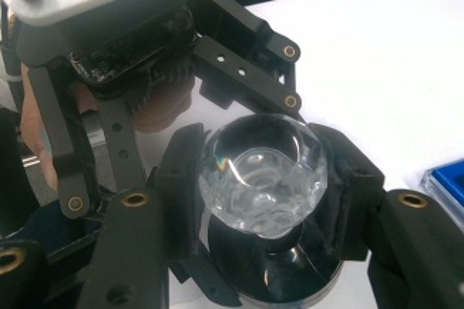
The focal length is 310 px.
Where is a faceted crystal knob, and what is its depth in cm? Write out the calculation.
Location: (262, 175)
Edges: (218, 216), (307, 128)
Span in pixels = √((307 - 218)² + (216 - 128)²) = 125 px
Actual span ≈ 3.6 cm
Depth = focal length × actual span / span in pixels = 310 × 3.6 / 125 = 8.9 cm
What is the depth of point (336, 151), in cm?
8.5
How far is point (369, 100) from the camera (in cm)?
25.8
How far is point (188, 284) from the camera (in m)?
0.17
